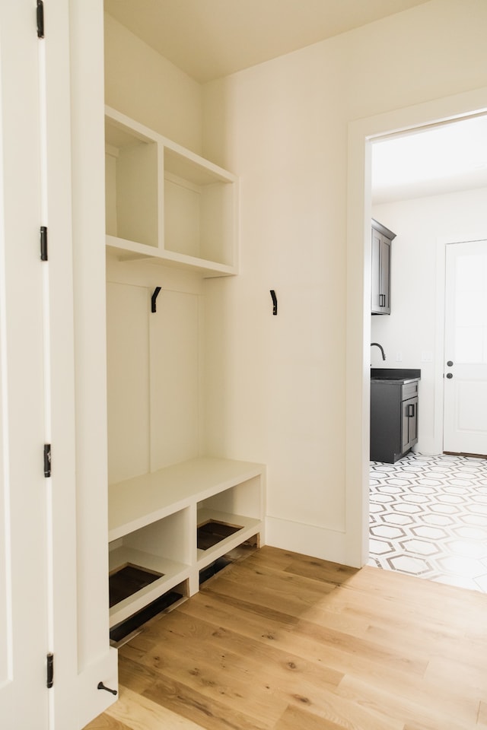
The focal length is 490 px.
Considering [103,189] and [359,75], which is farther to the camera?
[359,75]

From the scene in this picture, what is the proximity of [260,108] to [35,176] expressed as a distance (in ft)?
6.12

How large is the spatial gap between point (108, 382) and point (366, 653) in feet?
5.14

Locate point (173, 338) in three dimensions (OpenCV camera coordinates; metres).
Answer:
(-0.40, -0.15, 2.81)

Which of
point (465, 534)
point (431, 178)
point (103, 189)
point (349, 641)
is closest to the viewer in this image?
point (103, 189)

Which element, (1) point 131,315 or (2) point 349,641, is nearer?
(2) point 349,641

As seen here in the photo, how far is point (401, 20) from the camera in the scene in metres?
2.36

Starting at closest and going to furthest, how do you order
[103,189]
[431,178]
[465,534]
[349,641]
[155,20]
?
[103,189] < [349,641] < [155,20] < [465,534] < [431,178]

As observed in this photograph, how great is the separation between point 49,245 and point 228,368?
171 cm

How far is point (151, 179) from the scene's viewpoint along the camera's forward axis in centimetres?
228

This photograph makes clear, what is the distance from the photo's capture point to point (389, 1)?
7.45 ft

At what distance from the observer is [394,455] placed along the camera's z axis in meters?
4.87

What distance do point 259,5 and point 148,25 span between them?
56cm

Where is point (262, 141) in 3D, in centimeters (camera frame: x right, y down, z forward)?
(11, -127, 281)

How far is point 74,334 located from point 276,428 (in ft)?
5.17

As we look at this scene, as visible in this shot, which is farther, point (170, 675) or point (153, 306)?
point (153, 306)

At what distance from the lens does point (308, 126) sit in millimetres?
2658

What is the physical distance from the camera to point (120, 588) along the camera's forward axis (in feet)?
7.09

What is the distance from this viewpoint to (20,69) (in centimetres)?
129

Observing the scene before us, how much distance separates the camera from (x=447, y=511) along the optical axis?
347cm

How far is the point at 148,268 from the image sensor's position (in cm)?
258

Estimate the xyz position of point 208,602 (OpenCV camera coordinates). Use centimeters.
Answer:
(-16, 106, 221)

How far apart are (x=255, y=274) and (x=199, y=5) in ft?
4.29
